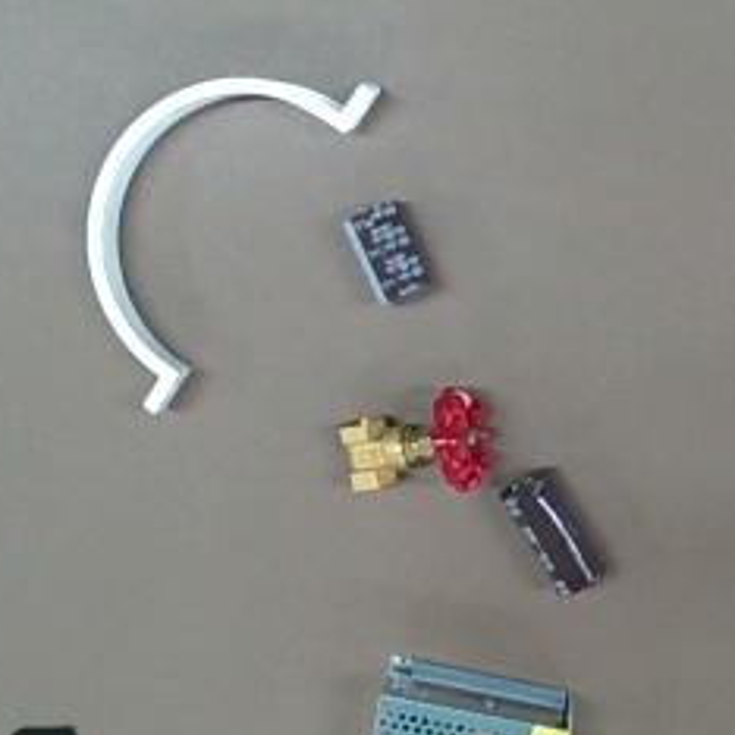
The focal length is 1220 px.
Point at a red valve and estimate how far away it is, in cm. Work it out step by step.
Pixel: (460, 435)
Opposite edges: (461, 387), (461, 491)
Size in pixels = 491 - 387 = 104 px
Real size ≈ 5.1 cm
Depth = focal length * real size / size in pixels = 1220 * 5.1 / 104 = 59.8 cm
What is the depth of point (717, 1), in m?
0.61
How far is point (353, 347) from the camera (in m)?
0.63
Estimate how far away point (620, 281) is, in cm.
62.5
